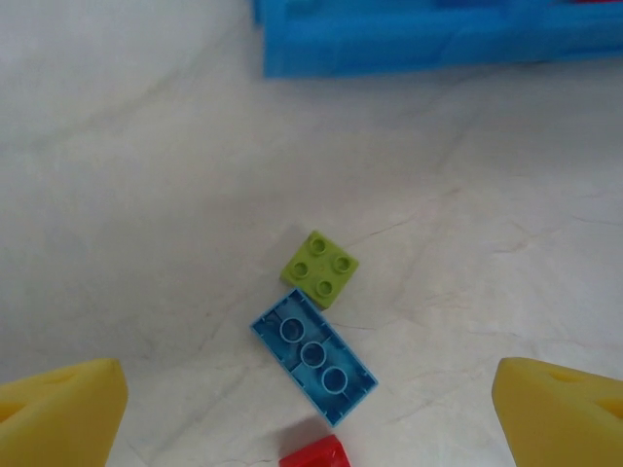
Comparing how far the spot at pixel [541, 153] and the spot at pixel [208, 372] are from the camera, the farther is the spot at pixel [541, 153].
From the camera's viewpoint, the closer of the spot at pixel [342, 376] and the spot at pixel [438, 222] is the spot at pixel [342, 376].
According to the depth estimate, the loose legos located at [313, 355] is 192 mm from the camera.
